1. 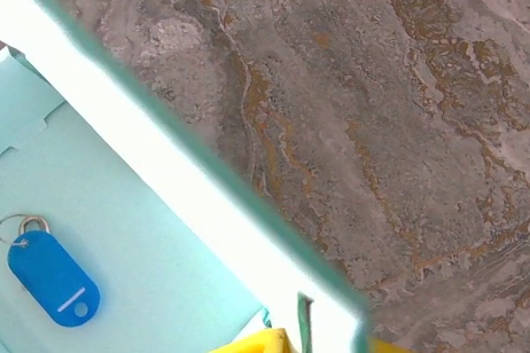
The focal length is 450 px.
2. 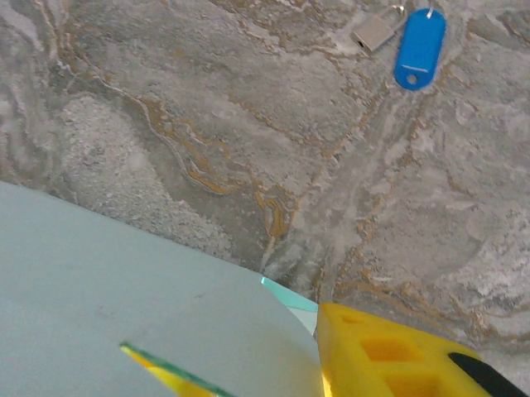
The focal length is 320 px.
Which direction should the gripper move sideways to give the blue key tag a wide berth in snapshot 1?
Right
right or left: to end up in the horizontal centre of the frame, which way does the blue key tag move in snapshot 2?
Left
